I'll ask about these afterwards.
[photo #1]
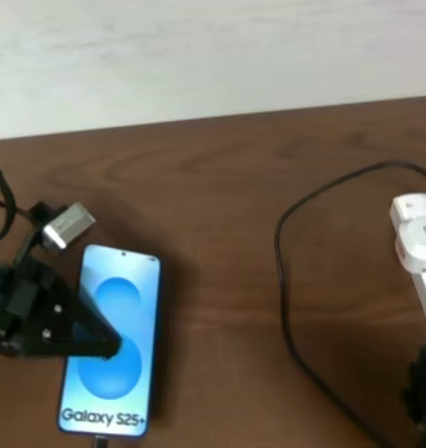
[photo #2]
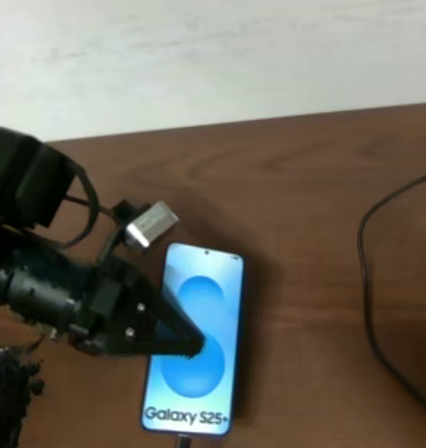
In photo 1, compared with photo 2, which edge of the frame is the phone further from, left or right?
right
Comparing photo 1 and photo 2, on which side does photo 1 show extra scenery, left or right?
right
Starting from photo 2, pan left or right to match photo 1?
right
